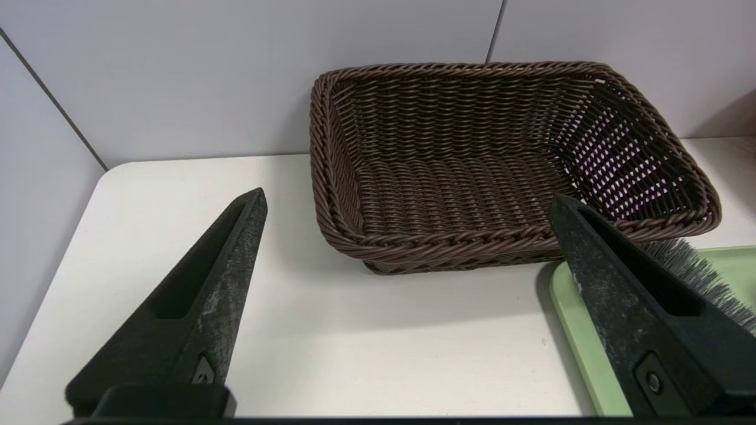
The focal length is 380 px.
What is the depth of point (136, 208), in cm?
37.7
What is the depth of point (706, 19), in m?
0.351
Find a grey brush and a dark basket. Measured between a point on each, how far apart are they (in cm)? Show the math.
Grey brush: at (673, 252), depth ≈ 30.3 cm
Dark basket: at (452, 142), depth ≈ 40.6 cm
Gap in the image plane ≈ 19.1 cm
Depth gap = 40.6 − 30.3 = 10.3 cm
Total distance = √(gap in the image plane² + depth gap²) = √(19.1² + 10.3²) = 21.7 cm
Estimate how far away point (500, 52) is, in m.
0.357
